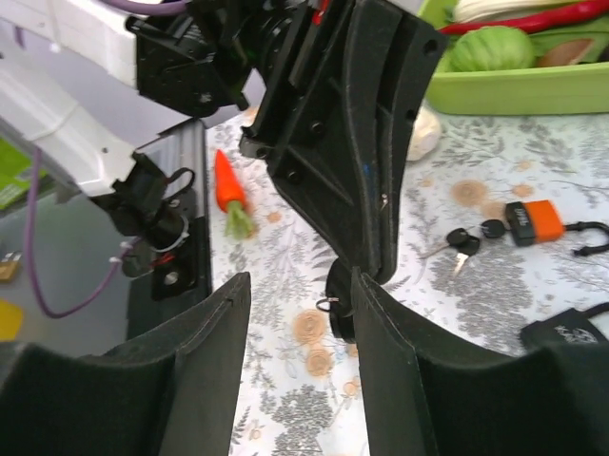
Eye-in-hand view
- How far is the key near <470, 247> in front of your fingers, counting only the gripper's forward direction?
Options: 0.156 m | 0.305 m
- 0.156 m
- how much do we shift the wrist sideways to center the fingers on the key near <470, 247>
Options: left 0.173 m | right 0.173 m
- right 0.173 m
